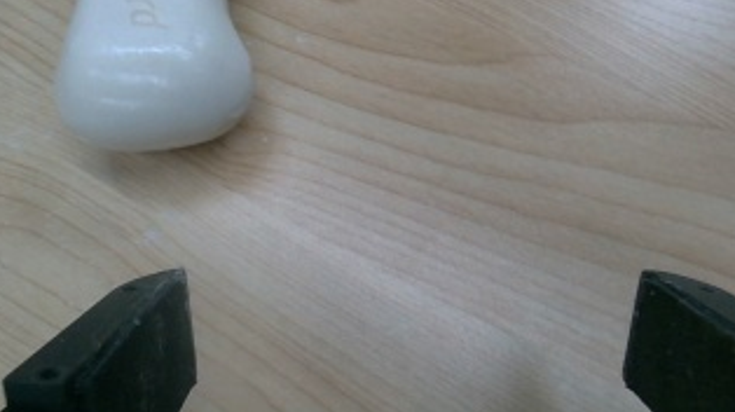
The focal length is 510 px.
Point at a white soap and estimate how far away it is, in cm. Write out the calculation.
Location: (153, 73)
Opposite edges: (59, 69), (249, 69)
Span in the image = 249 - 59 = 190 px
Real span ≈ 4.6 cm
Depth = focal length × real span / span in the image = 510 × 4.6 / 190 = 12.3 cm
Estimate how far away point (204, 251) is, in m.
0.14
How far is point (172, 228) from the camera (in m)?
0.14
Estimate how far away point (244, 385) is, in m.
0.13
